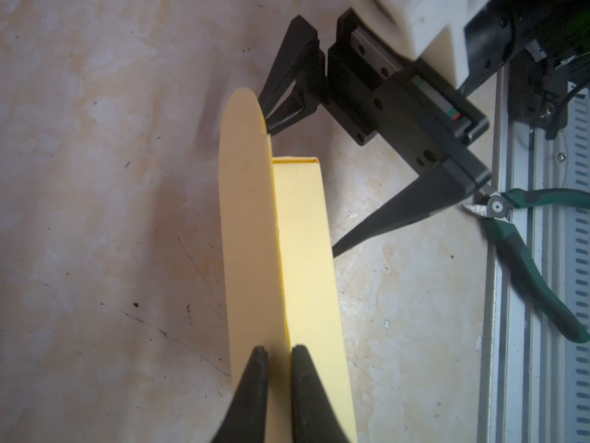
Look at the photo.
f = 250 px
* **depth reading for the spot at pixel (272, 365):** 3.7 in
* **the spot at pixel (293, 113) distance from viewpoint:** 7.4 in
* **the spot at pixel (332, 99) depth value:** 7.3 in
